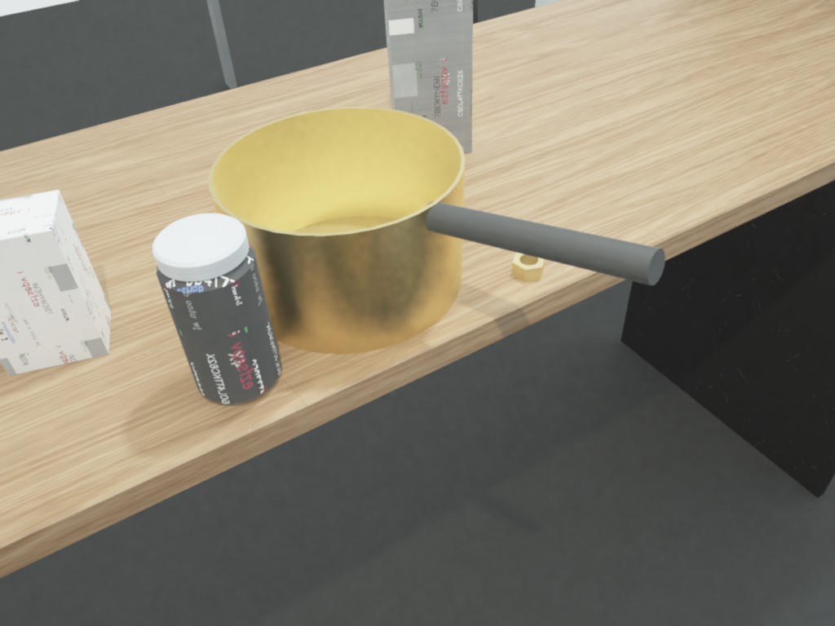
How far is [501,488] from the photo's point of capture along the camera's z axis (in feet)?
5.183

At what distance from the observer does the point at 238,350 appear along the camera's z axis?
0.488 meters

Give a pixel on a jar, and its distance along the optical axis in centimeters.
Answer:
(218, 306), 45.9 centimeters

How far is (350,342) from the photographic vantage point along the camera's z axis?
1.811ft

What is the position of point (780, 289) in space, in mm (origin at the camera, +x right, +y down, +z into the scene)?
(718, -46, 1405)

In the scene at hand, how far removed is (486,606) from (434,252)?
1052 mm

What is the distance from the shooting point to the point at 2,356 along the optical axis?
0.545m

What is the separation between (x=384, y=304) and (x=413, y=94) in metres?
0.303

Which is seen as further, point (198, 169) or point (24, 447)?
point (198, 169)

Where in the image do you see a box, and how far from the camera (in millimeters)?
[46, 288], 519 millimeters

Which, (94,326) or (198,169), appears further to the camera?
(198,169)

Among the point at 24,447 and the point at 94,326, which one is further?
the point at 94,326

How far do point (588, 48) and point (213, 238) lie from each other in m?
0.741

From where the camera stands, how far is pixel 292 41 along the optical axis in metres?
3.710

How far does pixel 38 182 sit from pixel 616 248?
2.170ft

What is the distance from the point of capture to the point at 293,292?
523mm

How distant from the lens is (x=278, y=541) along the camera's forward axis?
4.935 ft

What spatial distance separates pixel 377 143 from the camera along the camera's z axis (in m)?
0.649

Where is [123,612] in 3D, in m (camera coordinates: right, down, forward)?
(-0.579, 0.590, 1.401)
